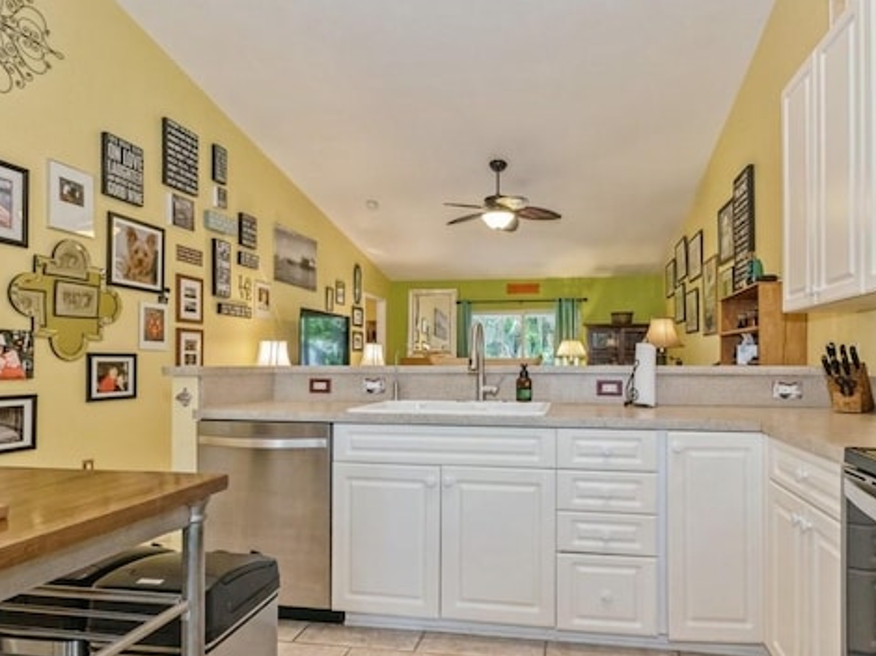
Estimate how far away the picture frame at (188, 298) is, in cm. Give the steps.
Edge pixels: (190, 276), (188, 322)
Real size ≈ 35.4 cm
Size in the image = √((190 - 188)² + (322 - 276)²) = 46 px
Focal length ≈ 590 px
Distance from the camera = focal length × real size / size in the image = 590 × 35.4 / 46 = 454.0 cm
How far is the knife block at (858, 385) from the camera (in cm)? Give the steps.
Edge pixels: (862, 364), (862, 413)
Real size ≈ 19.7 cm
Size in the image = 413 - 364 = 49 px
Distance from the camera = focal length × real size / size in the image = 590 × 19.7 / 49 = 237.2 cm
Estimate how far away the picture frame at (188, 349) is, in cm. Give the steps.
Edge pixels: (189, 328), (189, 366)
Real size ≈ 28.8 cm
Size in the image = 366 - 328 = 38 px
Distance from the camera = focal length × real size / size in the image = 590 × 28.8 / 38 = 447.2 cm
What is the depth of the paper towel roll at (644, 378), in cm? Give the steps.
Edge pixels: (644, 341), (644, 406)
Real size ≈ 29.1 cm
Size in the image = 406 - 341 = 65 px
Distance from the camera = focal length × real size / size in the image = 590 × 29.1 / 65 = 264.1 cm
